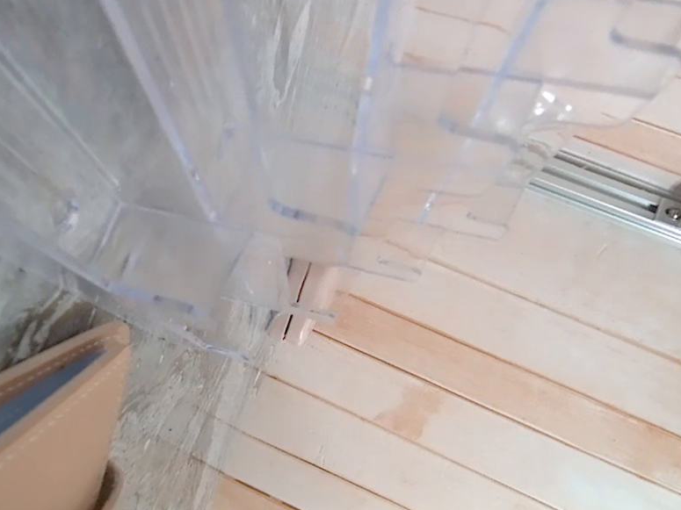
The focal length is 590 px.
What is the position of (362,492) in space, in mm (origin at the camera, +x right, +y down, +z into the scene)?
(21, 251, 657)

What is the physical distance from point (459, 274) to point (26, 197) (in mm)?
655

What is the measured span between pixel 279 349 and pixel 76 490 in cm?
55.1

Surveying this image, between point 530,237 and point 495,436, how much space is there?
0.716 feet

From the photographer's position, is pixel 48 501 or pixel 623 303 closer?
pixel 48 501

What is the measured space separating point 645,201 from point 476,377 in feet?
0.847

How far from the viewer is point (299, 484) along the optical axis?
0.653 meters

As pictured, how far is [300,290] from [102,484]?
303mm

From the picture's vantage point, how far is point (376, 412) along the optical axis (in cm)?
67.8

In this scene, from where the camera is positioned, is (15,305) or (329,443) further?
(329,443)

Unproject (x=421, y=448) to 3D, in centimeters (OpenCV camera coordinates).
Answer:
(8.5, 20.5, 67.4)

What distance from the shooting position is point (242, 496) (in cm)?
64.3

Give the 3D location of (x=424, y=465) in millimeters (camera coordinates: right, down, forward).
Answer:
(89, 223, 670)

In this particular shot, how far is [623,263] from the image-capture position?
73.8 cm

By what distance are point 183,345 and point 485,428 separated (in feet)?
1.734

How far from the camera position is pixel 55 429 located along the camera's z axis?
0.114m

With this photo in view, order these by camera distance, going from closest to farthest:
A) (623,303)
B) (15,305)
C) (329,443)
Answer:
(15,305)
(329,443)
(623,303)

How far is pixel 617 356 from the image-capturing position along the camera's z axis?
0.715 m

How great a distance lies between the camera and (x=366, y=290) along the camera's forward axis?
708 mm

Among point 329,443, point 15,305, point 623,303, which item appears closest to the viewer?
point 15,305

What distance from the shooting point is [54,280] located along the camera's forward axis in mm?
111

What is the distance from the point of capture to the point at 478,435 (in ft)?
2.241

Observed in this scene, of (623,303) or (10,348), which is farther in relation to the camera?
(623,303)
